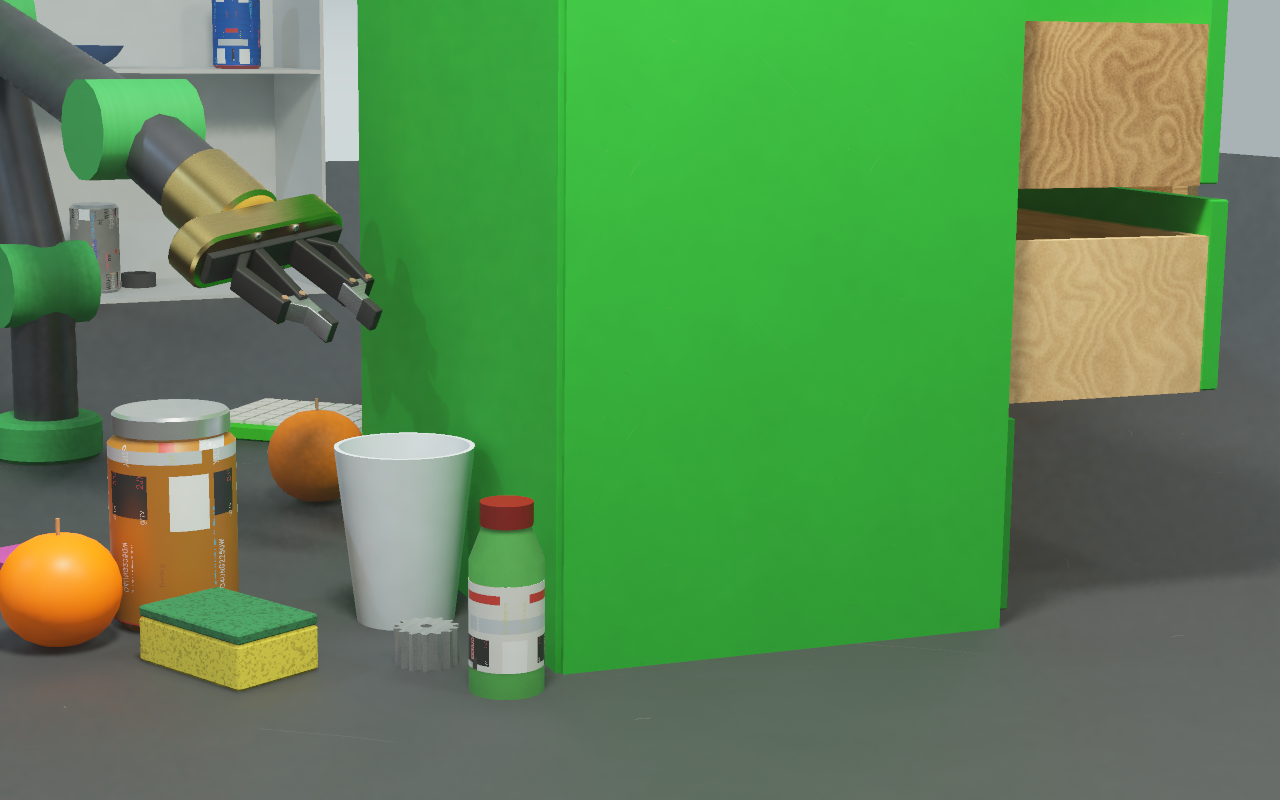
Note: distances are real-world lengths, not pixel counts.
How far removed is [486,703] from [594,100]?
33.8cm

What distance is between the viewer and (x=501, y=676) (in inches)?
45.05

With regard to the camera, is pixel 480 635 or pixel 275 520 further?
pixel 275 520

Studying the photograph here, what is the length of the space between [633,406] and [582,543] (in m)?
0.084

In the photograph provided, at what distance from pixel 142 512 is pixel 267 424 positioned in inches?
24.62

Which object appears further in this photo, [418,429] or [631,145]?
[418,429]

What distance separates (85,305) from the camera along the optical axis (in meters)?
1.763

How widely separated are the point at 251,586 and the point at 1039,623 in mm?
516

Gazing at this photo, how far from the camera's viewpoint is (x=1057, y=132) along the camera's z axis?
4.168ft

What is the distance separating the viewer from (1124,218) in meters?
1.409

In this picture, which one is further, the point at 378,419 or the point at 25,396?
the point at 25,396

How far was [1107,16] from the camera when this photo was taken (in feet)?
4.590

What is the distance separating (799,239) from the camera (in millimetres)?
1204

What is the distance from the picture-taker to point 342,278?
139.2 cm

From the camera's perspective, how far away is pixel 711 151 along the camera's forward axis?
117.4 centimetres

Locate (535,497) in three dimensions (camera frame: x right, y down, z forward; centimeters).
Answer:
(-6.1, 5.7, 121.3)

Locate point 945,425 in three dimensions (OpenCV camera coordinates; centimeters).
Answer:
(18.6, 1.6, 126.1)
